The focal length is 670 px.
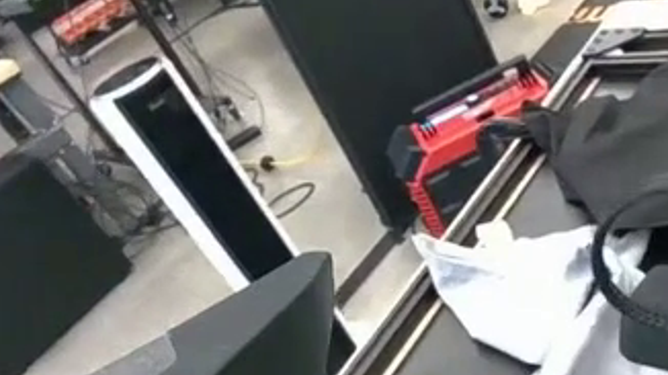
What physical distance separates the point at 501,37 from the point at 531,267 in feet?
8.424

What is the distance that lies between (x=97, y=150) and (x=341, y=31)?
210.5 cm

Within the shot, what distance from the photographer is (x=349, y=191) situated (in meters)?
2.465

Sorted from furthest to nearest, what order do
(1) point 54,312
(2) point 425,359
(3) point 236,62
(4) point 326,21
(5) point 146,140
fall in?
(3) point 236,62, (1) point 54,312, (4) point 326,21, (5) point 146,140, (2) point 425,359

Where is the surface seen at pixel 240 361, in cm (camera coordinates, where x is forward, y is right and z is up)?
(7.2, -0.9, -1.8)

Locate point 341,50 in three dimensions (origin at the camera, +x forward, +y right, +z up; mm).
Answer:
(1775, 25, 365)

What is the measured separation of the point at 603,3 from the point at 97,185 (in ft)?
7.446

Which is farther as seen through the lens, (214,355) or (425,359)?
(425,359)

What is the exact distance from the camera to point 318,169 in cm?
270.8

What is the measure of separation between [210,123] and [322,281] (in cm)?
132.2

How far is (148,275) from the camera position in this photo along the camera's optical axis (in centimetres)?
268.8

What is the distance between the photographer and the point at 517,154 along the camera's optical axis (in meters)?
0.663

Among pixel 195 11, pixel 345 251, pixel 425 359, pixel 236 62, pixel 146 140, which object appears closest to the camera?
pixel 425 359

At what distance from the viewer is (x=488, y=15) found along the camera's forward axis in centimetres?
314.0

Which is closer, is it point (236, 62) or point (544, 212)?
point (544, 212)

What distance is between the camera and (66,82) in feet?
10.843

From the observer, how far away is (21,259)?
2482 millimetres

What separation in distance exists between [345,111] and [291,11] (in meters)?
0.308

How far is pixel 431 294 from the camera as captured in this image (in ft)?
1.899

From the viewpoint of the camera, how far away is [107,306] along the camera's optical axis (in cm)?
262.7

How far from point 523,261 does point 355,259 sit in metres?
1.597

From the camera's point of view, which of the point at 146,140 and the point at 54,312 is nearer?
the point at 146,140

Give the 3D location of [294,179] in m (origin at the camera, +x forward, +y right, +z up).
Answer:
(2.740, -0.147, 0.035)
